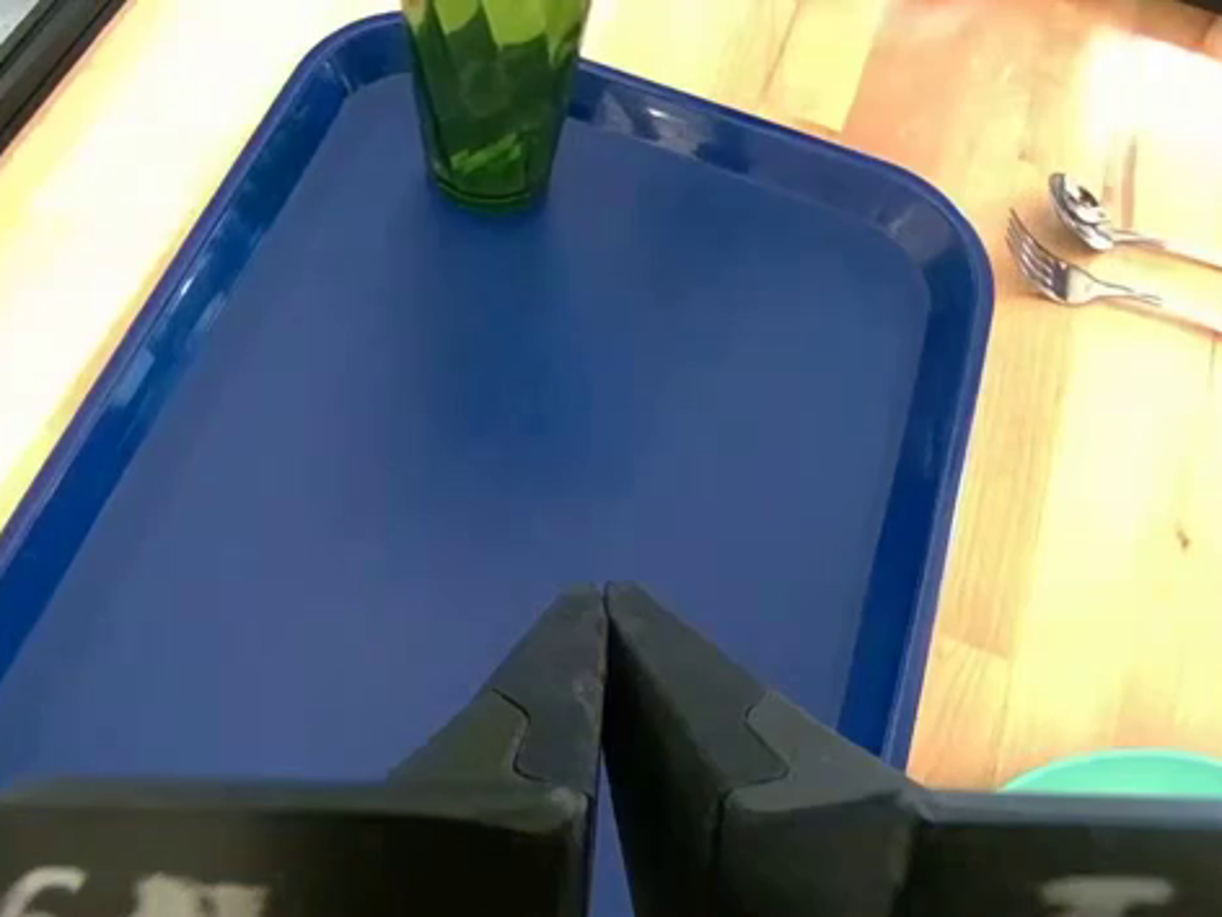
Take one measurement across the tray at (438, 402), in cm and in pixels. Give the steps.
Real span ≈ 42.0 cm
Edges: (30, 492), (985, 332)
Apparent span = √((985 - 30)² + (492 - 332)²) = 968 px
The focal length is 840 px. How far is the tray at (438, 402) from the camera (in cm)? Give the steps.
Distance from the camera = focal length × real span / apparent span = 840 × 42.0 / 968 = 36.4 cm
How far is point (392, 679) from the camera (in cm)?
33.3
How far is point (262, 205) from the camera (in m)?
0.40
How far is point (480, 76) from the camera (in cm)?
34.4
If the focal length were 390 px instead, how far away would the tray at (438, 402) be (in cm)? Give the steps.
Distance from the camera = focal length × real span / apparent span = 390 × 42.0 / 968 = 16.9 cm
